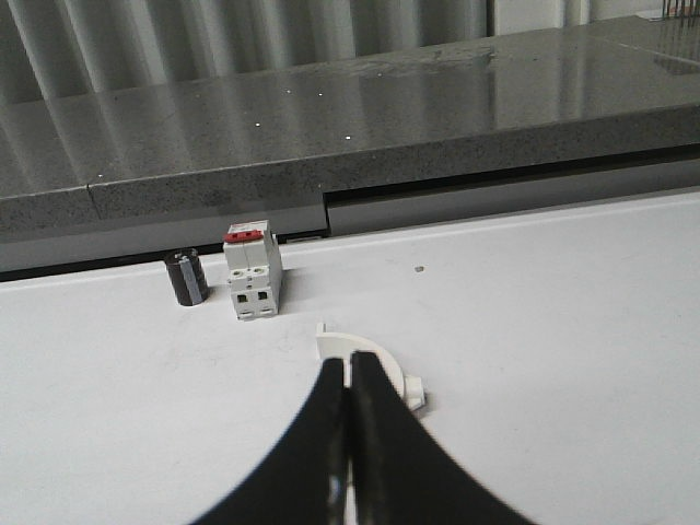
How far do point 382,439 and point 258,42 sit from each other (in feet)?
3.74

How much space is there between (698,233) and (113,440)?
50.9 centimetres

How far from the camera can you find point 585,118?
1.706 ft

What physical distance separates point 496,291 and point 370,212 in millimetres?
174

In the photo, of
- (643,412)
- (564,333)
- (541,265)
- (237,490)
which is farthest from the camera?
(541,265)

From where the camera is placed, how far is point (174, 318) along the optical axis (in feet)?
1.57

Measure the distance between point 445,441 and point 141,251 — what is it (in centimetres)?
40.3

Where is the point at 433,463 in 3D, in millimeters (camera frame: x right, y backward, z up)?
(12, -74, -29)

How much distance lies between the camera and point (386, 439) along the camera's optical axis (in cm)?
8.0

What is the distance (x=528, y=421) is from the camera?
32.7 centimetres

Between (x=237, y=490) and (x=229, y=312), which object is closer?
(x=237, y=490)

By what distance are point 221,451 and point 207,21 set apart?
949 mm

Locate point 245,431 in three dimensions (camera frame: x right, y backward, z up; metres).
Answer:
(-0.066, -0.352, -0.118)

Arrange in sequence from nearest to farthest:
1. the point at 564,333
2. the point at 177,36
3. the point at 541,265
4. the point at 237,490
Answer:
the point at 237,490 < the point at 564,333 < the point at 541,265 < the point at 177,36

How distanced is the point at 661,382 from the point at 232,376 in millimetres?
289

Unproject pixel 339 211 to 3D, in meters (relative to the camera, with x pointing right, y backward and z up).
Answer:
(-0.007, -0.571, 0.041)

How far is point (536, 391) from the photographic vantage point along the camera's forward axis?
34.8 cm

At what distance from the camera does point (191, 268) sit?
0.48 meters

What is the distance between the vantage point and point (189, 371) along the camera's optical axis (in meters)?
0.41

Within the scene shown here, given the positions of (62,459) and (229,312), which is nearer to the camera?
(62,459)

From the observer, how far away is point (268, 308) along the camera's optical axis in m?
0.46

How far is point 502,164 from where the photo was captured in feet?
1.76

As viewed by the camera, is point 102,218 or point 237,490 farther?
point 102,218
